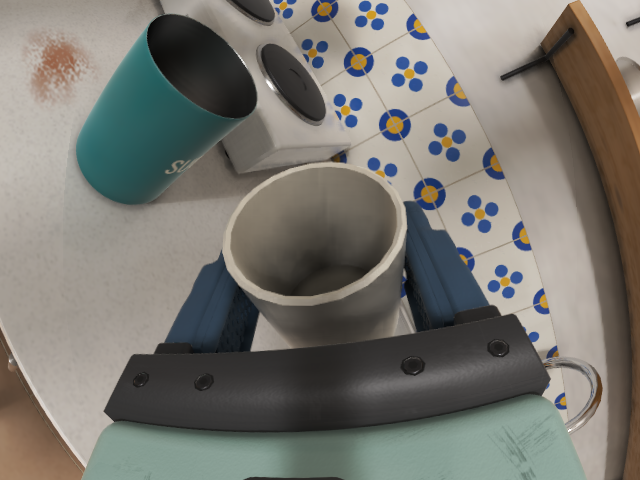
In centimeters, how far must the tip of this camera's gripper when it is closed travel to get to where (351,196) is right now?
2.8

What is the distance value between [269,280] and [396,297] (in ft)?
0.191

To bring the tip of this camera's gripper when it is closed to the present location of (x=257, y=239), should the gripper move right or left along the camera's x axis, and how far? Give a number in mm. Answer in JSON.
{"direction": "left", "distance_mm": 29}

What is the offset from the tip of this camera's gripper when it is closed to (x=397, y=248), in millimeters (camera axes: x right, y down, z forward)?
(20, 2, -58)

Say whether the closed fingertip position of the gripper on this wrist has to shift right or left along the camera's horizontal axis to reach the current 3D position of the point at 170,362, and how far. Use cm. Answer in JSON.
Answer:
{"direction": "left", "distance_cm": 3.9}

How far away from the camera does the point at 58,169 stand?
208mm

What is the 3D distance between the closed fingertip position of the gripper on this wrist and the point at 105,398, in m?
0.197

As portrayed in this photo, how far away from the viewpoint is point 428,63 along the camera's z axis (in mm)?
532

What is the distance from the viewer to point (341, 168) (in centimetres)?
12.5

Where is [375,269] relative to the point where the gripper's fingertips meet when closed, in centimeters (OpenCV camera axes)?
(1.3, 0.8, -6.1)

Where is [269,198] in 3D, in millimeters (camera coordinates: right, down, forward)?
(-20, -17, 131)

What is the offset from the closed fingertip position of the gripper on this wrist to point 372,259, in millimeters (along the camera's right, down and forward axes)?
(23, 9, 5)

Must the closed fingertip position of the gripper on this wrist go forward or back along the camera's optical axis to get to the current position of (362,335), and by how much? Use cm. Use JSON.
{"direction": "back", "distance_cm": 3.8}

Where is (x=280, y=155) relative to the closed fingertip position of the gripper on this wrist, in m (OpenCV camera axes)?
(-0.053, -0.107, 0.248)

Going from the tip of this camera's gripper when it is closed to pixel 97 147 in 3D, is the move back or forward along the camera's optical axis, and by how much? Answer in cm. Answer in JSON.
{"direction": "forward", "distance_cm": 5.1}

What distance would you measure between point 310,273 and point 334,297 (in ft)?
0.286

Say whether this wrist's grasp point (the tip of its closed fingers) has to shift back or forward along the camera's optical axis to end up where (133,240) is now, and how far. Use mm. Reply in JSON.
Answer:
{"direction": "forward", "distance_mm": 100}

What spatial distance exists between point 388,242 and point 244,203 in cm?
6.0

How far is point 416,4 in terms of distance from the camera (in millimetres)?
502

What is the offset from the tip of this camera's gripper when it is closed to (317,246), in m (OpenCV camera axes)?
(-0.004, 0.003, 0.010)
